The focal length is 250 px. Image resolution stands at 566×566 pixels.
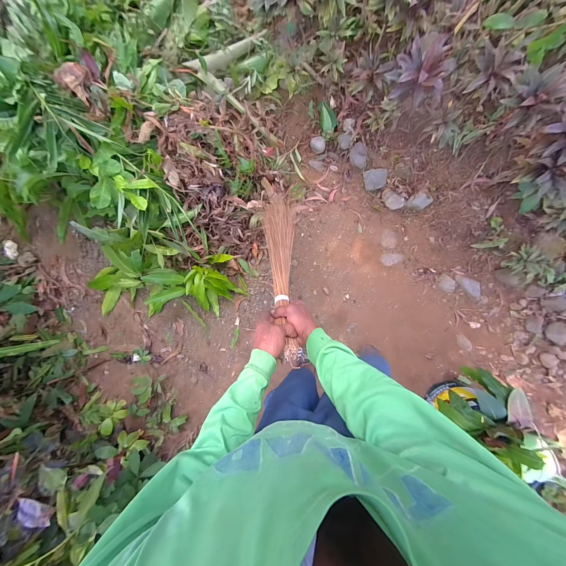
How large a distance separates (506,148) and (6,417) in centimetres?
255.2

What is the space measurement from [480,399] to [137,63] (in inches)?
69.37

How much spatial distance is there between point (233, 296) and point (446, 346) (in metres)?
1.08

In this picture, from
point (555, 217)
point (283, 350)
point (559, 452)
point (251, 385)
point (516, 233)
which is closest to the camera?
point (251, 385)

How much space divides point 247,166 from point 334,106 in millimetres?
470

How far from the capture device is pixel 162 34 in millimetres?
1016

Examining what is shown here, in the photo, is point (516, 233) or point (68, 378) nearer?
point (516, 233)

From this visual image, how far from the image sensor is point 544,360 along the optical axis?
122.0 cm

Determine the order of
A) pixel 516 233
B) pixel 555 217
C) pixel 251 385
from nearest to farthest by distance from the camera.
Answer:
pixel 251 385 → pixel 555 217 → pixel 516 233

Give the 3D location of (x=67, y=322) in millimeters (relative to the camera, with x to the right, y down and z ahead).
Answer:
(-1160, 215, 1360)

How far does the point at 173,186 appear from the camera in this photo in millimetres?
990

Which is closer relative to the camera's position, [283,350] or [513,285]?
[283,350]

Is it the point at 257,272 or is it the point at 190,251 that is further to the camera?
the point at 257,272

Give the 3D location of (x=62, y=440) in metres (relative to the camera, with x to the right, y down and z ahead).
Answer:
(-1.114, 0.795, 1.276)

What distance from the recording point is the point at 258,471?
0.783 ft

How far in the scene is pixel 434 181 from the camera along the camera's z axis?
3.561ft

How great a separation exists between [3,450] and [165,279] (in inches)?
40.60

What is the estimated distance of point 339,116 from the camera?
1.09 meters

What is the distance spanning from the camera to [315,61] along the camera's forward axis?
984 mm

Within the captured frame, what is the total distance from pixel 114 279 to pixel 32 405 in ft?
2.14

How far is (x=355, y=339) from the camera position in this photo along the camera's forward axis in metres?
1.26

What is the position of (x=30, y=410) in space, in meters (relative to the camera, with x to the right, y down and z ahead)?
(-1.145, 0.576, 1.143)

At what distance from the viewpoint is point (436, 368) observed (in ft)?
4.07
